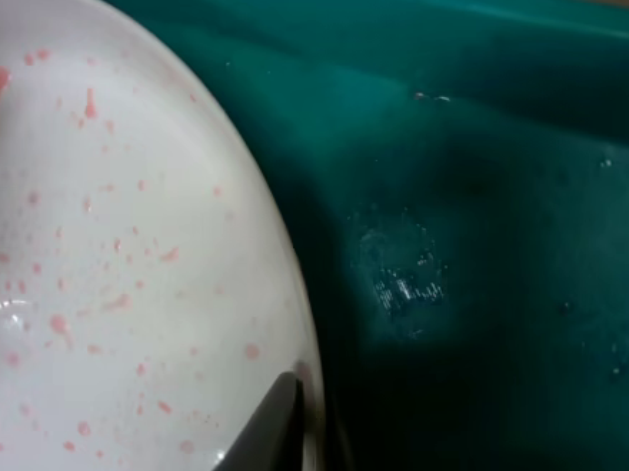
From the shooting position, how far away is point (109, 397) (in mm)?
113

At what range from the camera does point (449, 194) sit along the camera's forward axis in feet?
0.30

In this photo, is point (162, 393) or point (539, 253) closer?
point (539, 253)

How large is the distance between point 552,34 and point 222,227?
0.07 m

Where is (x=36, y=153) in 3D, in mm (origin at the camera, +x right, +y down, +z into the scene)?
(-73, -22, 121)

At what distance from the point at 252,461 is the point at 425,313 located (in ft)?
0.15

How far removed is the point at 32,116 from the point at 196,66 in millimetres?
49

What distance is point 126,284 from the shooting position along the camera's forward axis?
0.367ft

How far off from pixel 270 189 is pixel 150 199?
0.098ft

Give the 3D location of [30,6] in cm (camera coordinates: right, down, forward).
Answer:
(-7.0, -5.6, 11.2)

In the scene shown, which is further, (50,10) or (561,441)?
(50,10)

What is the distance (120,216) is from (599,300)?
0.342 ft

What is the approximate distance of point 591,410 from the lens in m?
0.09

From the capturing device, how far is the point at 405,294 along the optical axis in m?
0.10

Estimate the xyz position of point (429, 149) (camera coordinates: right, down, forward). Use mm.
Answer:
(23, -17, 93)

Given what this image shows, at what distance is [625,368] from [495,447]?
2.8 centimetres

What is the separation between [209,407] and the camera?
0.10 m

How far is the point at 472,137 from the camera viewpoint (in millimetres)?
90

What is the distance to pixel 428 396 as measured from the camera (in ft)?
0.31

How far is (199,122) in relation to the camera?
0.11 meters

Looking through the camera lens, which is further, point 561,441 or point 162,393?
point 162,393
